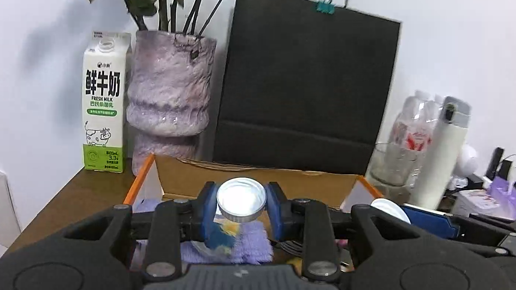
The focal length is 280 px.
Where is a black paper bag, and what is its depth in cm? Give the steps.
Pixel: (305, 84)
Endpoints: (290, 168), (318, 11)
Span in the image = √((318 − 290)² + (168 − 11)²) = 159 px
Real span ≈ 24.1 cm
Depth = focal length × real span ÷ span in the image = 280 × 24.1 ÷ 159 = 42.4 cm
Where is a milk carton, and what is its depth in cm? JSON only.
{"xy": [106, 56], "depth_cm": 37.9}
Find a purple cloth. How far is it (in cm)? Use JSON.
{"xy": [252, 248], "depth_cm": 24.4}
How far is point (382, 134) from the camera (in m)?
0.538
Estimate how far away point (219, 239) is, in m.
0.235
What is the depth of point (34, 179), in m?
0.549
